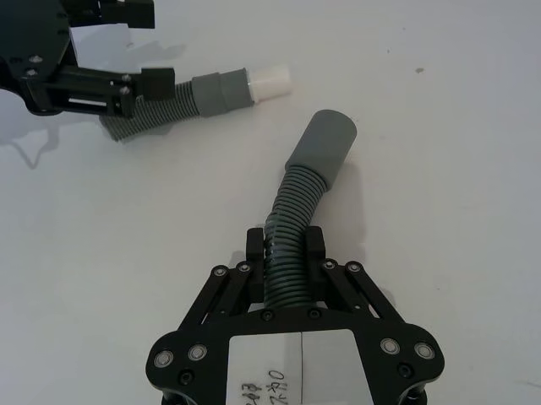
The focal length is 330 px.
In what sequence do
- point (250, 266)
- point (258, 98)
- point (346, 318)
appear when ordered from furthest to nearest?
point (258, 98)
point (250, 266)
point (346, 318)

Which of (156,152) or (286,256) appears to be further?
(156,152)

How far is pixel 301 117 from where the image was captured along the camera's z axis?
0.204 meters

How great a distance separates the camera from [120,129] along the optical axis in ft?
0.690

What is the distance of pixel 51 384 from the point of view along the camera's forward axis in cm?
16.1

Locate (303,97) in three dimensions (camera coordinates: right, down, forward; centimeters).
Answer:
(2.0, -6.7, 21.0)

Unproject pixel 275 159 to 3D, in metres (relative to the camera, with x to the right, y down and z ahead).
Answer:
(0.002, -0.025, 0.194)

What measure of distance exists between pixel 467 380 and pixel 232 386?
0.099 meters

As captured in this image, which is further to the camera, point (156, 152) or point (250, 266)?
point (156, 152)

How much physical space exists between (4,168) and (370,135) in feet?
0.829

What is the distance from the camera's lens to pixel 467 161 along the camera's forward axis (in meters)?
0.170

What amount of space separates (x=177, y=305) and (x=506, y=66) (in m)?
0.228

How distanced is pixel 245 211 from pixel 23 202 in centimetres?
15.5

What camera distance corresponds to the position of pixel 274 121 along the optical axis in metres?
0.206

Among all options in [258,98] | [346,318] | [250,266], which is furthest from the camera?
[258,98]

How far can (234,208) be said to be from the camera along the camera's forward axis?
0.185 meters

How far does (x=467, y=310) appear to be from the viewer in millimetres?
141

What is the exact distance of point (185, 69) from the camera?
24.5 centimetres

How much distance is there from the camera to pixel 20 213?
21.4 cm

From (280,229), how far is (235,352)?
0.236 feet

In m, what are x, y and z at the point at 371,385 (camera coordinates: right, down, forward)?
(0.028, 0.051, 0.092)

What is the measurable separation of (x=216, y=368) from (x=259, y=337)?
0.017 meters

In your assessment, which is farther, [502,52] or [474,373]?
[502,52]
